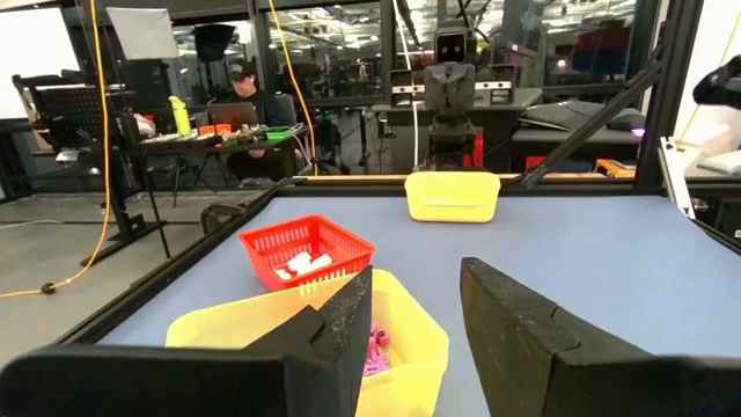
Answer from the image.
the red slotted plastic basket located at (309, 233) distance along gripper axis: 38.8 cm
lateral correction for the red slotted plastic basket: left
